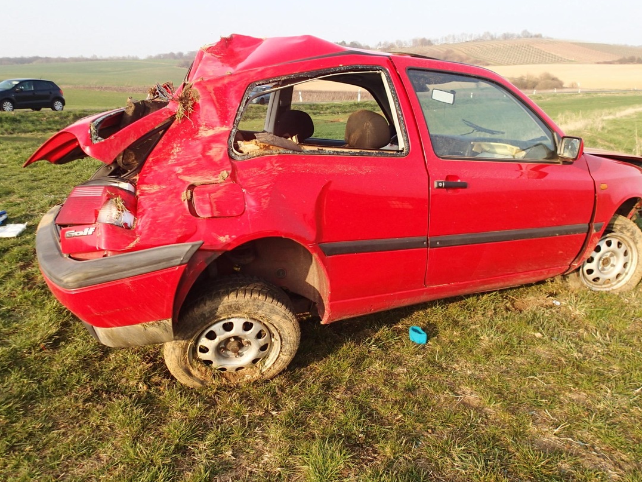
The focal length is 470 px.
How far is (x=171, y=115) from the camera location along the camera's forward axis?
2.59 m

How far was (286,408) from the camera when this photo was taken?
8.82 ft

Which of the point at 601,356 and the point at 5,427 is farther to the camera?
the point at 601,356

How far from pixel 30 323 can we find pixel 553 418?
140 inches

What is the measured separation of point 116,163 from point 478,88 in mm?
2615

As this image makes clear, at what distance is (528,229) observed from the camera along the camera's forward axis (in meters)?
3.44

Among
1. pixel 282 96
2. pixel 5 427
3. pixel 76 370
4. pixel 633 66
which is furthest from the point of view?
pixel 633 66

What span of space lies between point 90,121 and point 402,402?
2551 mm

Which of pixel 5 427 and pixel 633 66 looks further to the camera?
pixel 633 66

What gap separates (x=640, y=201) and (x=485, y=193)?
1.97 metres

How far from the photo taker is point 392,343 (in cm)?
338

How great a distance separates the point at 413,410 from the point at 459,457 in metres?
0.39

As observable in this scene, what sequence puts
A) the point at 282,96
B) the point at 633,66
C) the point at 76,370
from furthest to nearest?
1. the point at 633,66
2. the point at 282,96
3. the point at 76,370

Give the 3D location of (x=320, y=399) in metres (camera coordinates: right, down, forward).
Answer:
(0.00, 0.95, 2.78)

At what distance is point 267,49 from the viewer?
284cm

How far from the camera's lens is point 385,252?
9.70ft

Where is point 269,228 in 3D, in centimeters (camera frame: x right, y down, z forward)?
(-28, -7, 253)

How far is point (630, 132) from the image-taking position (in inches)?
630

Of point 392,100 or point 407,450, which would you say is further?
point 392,100

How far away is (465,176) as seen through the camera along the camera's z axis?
3.09m

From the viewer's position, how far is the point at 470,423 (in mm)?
2633

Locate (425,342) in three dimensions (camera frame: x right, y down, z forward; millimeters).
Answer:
(749, 732, 3368)

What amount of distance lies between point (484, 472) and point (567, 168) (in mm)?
2337
